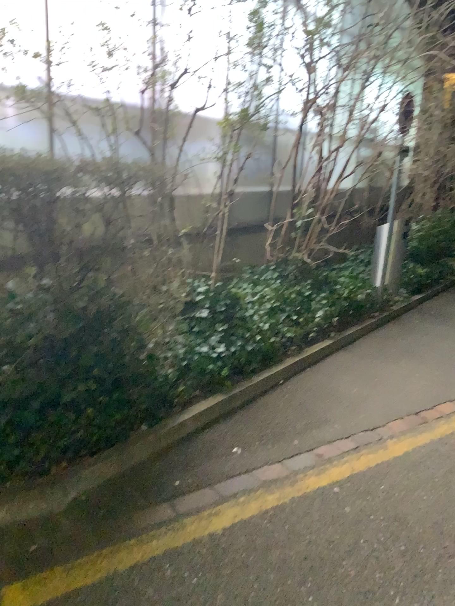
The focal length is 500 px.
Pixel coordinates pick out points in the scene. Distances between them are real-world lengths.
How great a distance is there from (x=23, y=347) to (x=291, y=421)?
5.52 feet

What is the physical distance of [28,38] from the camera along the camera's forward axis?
9.53 feet

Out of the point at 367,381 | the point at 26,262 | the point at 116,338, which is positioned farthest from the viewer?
the point at 367,381

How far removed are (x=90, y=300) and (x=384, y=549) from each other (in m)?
1.65

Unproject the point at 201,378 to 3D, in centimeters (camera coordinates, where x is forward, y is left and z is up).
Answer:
(324, 16, -53)

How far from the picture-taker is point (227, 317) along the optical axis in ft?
12.3

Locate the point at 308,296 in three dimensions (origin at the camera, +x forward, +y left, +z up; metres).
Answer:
(4.68, -0.76, 0.00)

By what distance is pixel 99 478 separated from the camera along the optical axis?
94.5 inches

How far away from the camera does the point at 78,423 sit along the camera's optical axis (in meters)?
2.47

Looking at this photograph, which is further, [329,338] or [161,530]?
[329,338]

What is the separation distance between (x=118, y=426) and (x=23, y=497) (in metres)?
0.57

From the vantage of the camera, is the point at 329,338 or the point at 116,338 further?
the point at 329,338

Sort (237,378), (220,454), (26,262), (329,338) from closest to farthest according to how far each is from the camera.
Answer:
1. (26,262)
2. (220,454)
3. (237,378)
4. (329,338)

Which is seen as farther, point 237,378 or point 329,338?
point 329,338

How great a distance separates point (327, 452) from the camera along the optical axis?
2824 mm

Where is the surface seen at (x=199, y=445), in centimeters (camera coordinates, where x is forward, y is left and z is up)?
(277, 15, -82)

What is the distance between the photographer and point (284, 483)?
2.52 metres

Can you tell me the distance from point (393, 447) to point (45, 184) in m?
2.33

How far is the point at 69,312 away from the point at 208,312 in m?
1.55

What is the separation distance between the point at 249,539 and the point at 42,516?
0.88 metres

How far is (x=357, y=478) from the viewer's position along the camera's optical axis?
8.54 ft

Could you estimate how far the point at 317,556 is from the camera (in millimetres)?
2043

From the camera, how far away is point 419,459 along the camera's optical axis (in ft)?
9.25
